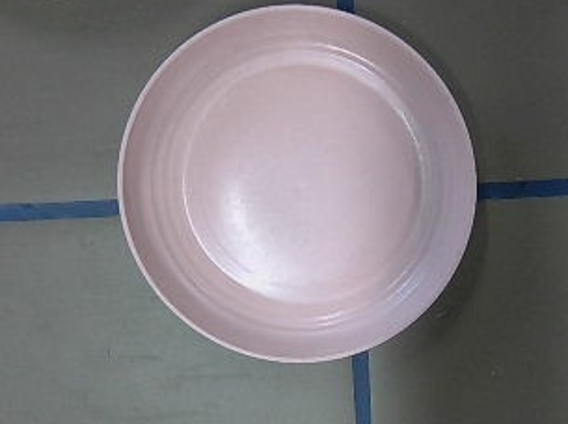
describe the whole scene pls A round, shallow pink dish with a raised rim is seen from above, and it looks empty. It sits on a dull grey-green surface where strips of blue tape run out from beneath it on all sides. Light reflects off the inside of the dish, and there's a soft shadow to its right.
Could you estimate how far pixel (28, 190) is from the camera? Around 52.7 cm.
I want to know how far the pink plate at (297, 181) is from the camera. Around 51.0 cm.
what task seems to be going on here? Unclear, no action is visible; maybe setup for a tabletop task
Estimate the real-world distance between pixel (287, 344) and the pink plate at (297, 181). Around 9.9 cm.
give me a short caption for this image A pale pink round dish sits on a grey-green surface marked with blue tape.
